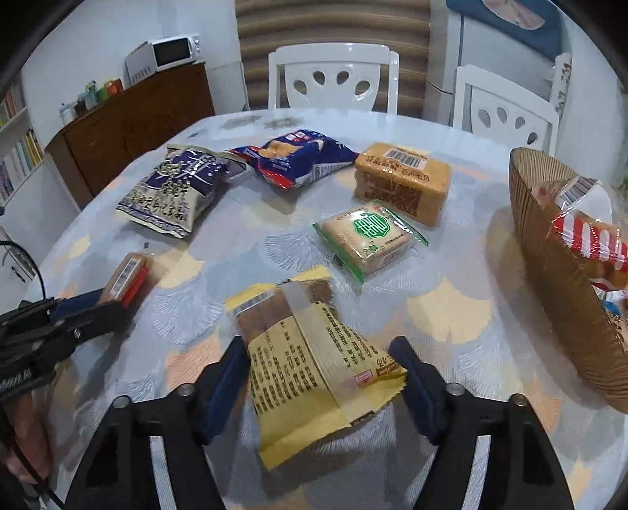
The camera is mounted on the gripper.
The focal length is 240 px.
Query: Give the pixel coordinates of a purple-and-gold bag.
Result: (177,188)
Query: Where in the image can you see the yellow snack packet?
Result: (314,365)
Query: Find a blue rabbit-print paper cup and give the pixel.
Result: This photo doesn't show any blue rabbit-print paper cup.
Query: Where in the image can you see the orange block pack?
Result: (400,181)
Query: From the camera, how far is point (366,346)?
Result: 3.5 in
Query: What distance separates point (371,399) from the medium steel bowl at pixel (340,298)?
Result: I don't see the medium steel bowl anywhere in the frame.
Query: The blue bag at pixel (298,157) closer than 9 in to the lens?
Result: Yes
